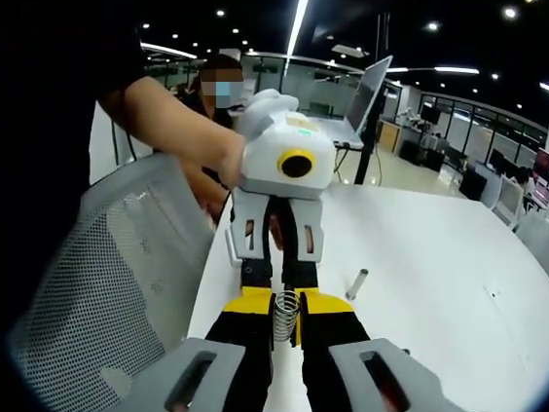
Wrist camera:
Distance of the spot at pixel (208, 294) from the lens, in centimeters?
Roughly 25.5 cm
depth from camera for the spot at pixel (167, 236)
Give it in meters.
Roughly 0.261 m
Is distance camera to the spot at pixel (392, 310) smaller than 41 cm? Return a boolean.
True
